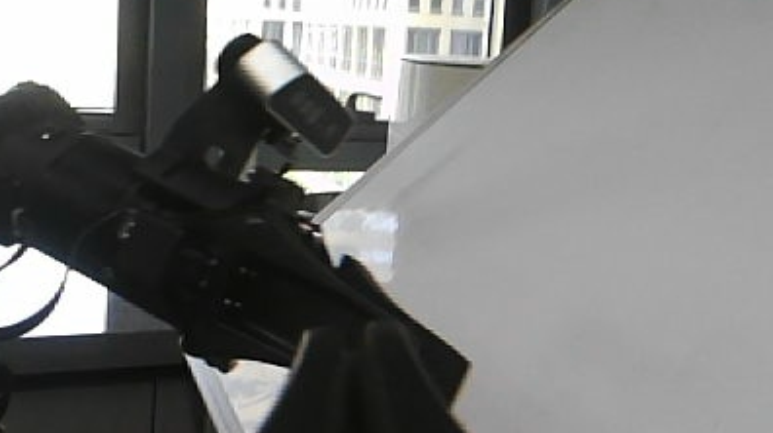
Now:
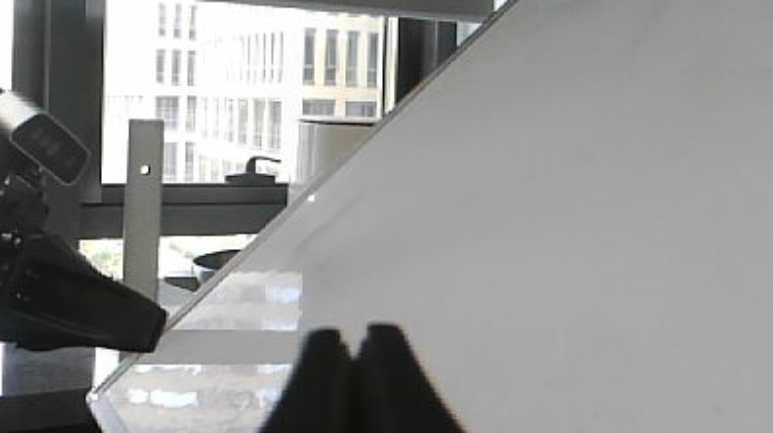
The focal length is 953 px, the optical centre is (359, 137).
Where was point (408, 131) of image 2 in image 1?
[517, 81]
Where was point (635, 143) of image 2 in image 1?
[772, 109]
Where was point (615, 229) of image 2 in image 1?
[745, 207]
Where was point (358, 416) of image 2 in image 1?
on the gripper
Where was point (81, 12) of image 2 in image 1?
out of view
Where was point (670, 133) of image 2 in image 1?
out of view
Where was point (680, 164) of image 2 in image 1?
out of view
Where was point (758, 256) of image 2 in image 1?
out of view
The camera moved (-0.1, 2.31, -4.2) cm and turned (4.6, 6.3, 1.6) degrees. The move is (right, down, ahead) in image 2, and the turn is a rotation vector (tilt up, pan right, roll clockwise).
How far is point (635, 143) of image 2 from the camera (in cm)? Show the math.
Same point in image 1: (772, 109)
Lens distortion: small
Without the rotation = (772, 109) rotated by (-4.6, -6.3, -1.6) degrees = (653, 176)
Parallax in y = 176 - 143 = 33 px
Pixels from centre = 176 - 137 = 39 px
Depth = (focal length * move down - pixels from centre * move ahead) / parallax = (953 * 2.31 - 39 * (-4.2)) / 33 = (2201.43 - (-163.8)) / 33 = 2365.23 / 33 = 71.7 cm
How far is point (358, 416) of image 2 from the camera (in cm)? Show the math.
Same point in image 1: it moves with the camera, so can't triangulate
Depth by eye ~ 9.0 cm
